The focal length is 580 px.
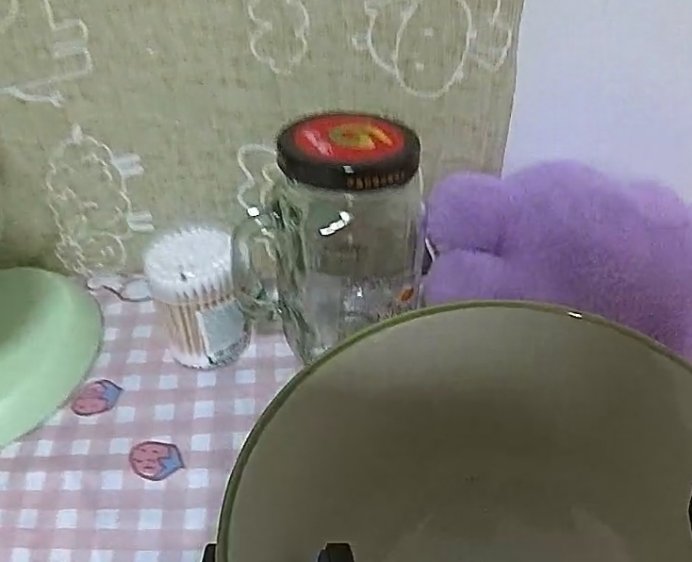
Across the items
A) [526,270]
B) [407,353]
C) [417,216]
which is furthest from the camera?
[526,270]

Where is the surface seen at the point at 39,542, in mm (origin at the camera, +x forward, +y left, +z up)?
(248, 159, -131)

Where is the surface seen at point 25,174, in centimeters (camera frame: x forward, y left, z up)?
(36.9, 22.4, 8.7)

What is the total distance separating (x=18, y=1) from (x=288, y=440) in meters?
0.33

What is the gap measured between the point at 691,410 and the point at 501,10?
27.4cm

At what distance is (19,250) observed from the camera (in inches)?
16.03

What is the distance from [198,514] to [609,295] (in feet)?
0.87

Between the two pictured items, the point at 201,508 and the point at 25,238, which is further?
the point at 25,238

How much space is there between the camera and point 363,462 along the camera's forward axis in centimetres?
13.9

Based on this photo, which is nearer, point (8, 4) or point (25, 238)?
point (8, 4)

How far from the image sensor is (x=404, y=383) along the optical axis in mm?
145

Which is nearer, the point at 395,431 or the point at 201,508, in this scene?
the point at 395,431

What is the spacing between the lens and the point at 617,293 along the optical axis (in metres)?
0.32

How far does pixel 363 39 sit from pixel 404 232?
128mm

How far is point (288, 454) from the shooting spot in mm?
120

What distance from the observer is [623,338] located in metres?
0.14

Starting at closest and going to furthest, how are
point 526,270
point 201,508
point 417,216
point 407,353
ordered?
point 407,353
point 201,508
point 417,216
point 526,270

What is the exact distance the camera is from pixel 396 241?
0.30 meters

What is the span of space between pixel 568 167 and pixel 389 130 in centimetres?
13.3

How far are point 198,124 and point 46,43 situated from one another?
115 mm

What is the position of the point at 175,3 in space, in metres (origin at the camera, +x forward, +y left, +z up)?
(0.310, 0.093, 0.171)

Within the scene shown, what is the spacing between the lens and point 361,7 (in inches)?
12.56

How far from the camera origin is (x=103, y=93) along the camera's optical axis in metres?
0.34
